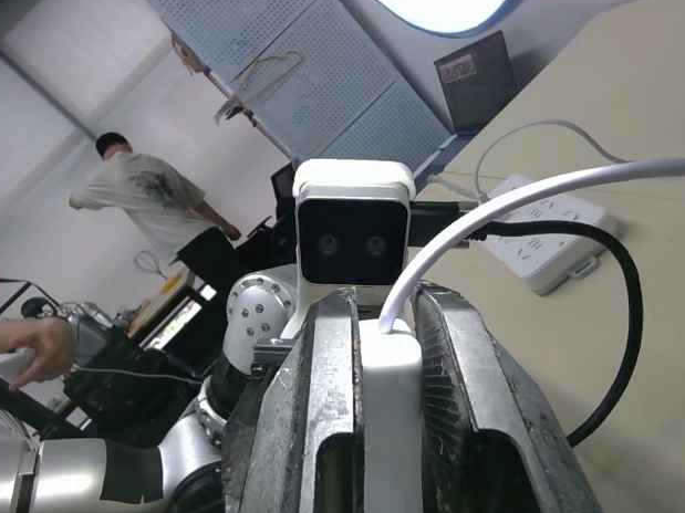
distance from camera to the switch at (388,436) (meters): 0.08
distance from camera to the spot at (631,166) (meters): 0.07
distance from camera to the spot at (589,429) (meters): 0.22
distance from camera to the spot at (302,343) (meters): 0.08
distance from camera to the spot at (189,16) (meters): 1.40
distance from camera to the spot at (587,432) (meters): 0.22
